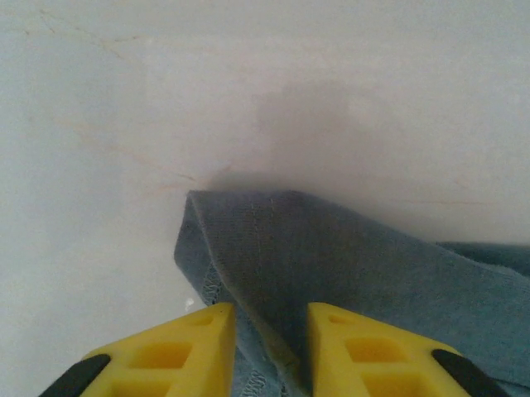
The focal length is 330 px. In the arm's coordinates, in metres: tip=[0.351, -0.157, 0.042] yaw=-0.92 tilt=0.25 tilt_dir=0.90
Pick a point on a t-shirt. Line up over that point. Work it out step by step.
T-shirt: at (332, 256)
Where the gripper would land: (270, 319)
Gap right in the picture ~ 0.019 m
Gap up in the picture ~ 0.016 m
Picture right, in the arm's axes = (cos(yaw), sin(yaw)) = (cos(-0.92), sin(-0.92)) = (0.606, -0.796)
Picture up, in the arm's axes = (-sin(yaw), cos(yaw)) = (0.796, 0.606)
Move = gap right * picture right + gap up * picture up = 0.019 * (0.606, -0.796) + 0.016 * (0.796, 0.606) = (0.024, -0.005) m
New position = tip + move = (0.351, -0.157) + (0.024, -0.005) = (0.375, -0.162) m
Distance to move = sqrt(0.024**2 + (-0.005)**2) = 0.025 m
Lined up before moving (within 0.02 m)? 0.025 >= 0.02, so no
